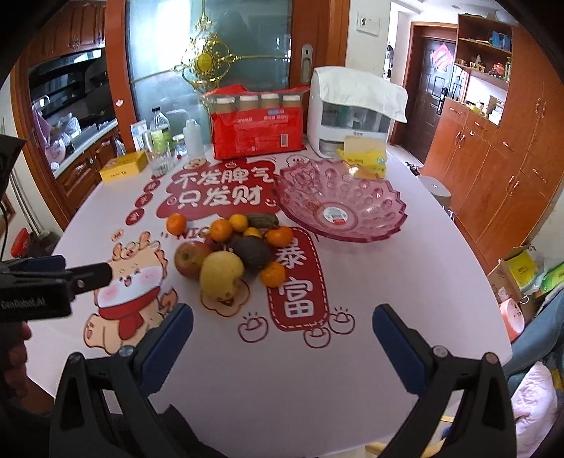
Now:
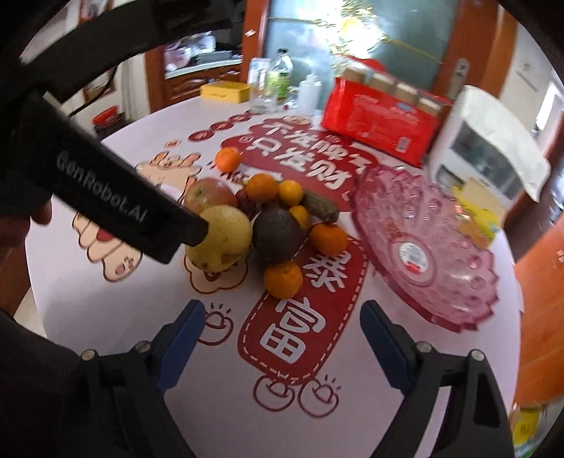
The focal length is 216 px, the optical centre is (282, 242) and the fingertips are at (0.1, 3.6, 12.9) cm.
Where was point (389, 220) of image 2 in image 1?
[306, 202]
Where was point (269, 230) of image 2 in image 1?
[251, 250]
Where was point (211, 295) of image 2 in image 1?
[239, 312]
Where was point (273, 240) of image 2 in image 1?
[256, 255]
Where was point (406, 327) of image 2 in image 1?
[358, 256]
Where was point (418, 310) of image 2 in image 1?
[357, 241]
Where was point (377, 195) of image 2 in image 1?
[289, 190]
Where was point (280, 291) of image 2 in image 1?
[274, 282]
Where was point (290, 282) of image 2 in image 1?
[278, 273]
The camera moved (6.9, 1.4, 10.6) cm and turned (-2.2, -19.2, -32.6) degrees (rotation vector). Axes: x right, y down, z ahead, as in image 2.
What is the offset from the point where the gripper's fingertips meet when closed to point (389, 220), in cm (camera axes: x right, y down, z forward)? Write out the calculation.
Match in image 1: (306, 202)
Lens distortion: too large to triangulate
Depth ≈ 31.5 cm
Right of the camera ≈ 17.1 cm
Down from the camera ≈ -3.5 cm
From the fingertips = (right, down, depth) - fingertips = (17.1, -3.5, 31.5) - (0.1, 3.6, 12.9) = (17.0, -7.1, 18.6) cm
Between the fingers? no
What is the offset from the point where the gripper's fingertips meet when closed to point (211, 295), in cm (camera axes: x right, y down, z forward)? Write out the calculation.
Match in image 1: (239, 312)
Lens distortion: small
With the camera's turn undone = (239, 312) rotated by (2.2, 19.2, 32.6) degrees = (281, 288)
Parallax in x = 281 - 211 = 70 px
Pixels from centre = 281 - 282 = -1 px
Depth = (focal length · move right - pixels from centre · move ahead) / parallax = (216 · 6.9 - (-1) · 10.6) / 70 = (1490.4 - (-10.6)) / 70 = 1501 / 70 = 21.4 cm
Right of the camera ≈ -7.5 cm
Down from the camera ≈ 5.6 cm
From the fingertips = (right, down, depth) - fingertips = (-7.5, 5.6, 21.4) - (0.1, 3.6, 12.9) = (-7.6, 2.0, 8.5) cm
Between the fingers? no
